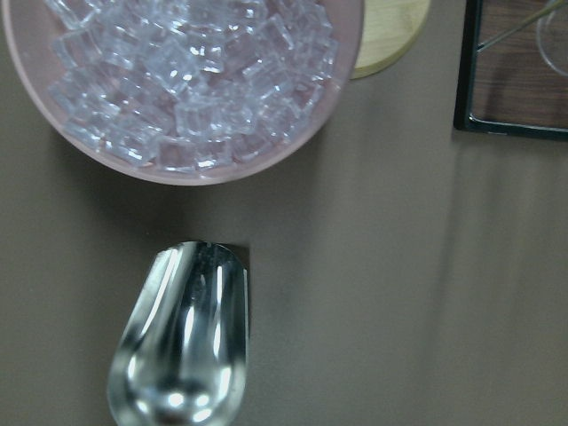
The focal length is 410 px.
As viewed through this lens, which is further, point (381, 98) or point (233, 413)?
point (381, 98)

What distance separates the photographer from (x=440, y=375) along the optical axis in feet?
1.170

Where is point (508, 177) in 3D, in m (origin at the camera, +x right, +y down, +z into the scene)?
(0.192, -0.030, 0.352)

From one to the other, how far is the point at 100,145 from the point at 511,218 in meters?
0.328

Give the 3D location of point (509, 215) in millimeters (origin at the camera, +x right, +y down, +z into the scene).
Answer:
(194, 3, 354)

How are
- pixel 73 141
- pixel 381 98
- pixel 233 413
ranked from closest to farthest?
pixel 73 141, pixel 233 413, pixel 381 98

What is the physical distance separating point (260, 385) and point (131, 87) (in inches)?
9.89

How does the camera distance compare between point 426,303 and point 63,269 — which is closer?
point 63,269

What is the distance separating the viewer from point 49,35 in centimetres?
24.5

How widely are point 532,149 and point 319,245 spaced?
0.663 ft

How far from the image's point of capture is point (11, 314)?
323mm

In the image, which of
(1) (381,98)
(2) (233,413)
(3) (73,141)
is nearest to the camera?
(3) (73,141)

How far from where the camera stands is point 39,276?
323 mm

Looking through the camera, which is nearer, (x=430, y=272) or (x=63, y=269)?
(x=63, y=269)

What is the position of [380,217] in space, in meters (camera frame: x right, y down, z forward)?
(0.080, 0.005, 0.345)

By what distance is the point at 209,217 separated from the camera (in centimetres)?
33.3

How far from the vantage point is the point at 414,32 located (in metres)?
0.332

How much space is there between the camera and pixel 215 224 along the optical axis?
333 mm

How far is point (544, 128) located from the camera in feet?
1.142

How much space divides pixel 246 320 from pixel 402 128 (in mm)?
203

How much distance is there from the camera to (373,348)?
0.350 meters

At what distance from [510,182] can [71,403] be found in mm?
409

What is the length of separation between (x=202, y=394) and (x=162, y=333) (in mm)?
57
